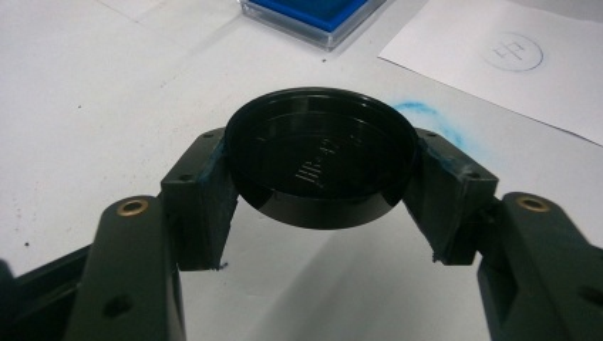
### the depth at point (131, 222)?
~6.8 cm.

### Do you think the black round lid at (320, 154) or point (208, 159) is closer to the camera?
Point (208, 159).

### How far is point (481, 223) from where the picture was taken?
~7.8 cm.

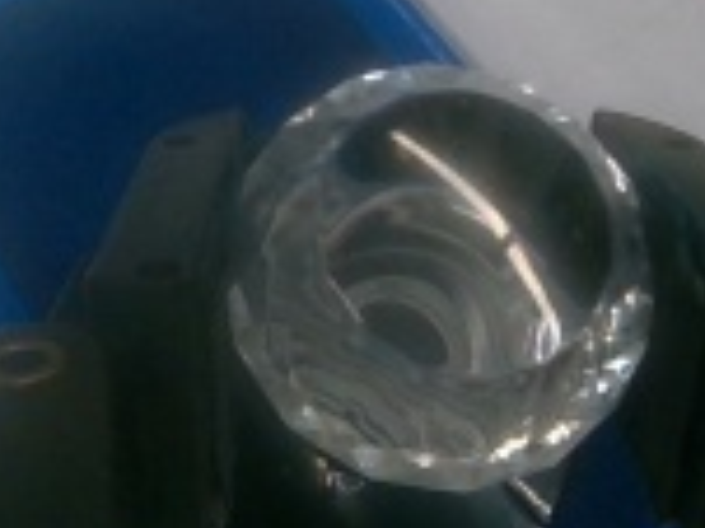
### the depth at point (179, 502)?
~8.3 cm.

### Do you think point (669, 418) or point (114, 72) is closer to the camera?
Point (669, 418).

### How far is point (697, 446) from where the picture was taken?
~8.4 cm.

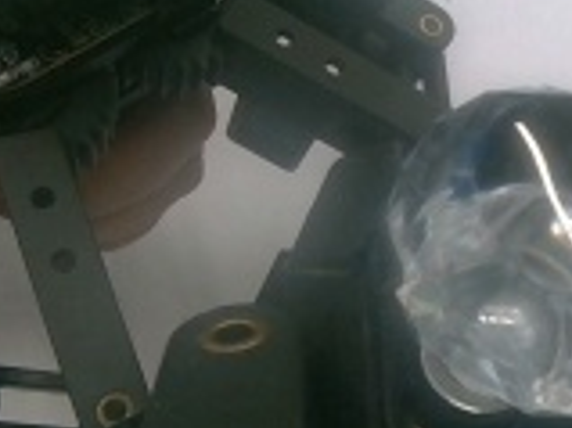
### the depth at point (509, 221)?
~7.4 cm.

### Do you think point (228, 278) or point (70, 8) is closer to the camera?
Point (70, 8).

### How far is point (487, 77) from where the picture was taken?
~32.5 cm.

